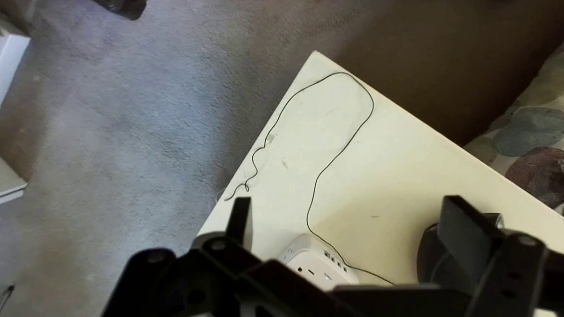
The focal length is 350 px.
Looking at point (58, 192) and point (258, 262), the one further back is point (58, 192).
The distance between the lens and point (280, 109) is 17 inches.
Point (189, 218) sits 46 inches from the camera.
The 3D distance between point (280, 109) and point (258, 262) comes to 13 inches.
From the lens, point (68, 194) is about 48 inches away.
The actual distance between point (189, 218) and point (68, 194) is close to 17 inches.
